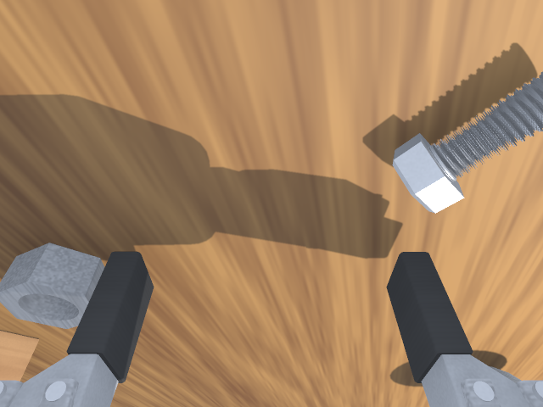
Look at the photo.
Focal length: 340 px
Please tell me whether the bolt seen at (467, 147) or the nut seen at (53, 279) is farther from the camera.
Looks like the nut.
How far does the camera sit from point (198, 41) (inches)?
The depth is 3.0 in.
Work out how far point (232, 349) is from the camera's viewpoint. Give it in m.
Close to 0.203 m.
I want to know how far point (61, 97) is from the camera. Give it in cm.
About 8.6 cm.
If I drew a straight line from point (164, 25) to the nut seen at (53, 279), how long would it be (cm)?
Approximately 9.7 cm.
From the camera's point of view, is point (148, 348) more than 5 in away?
Yes
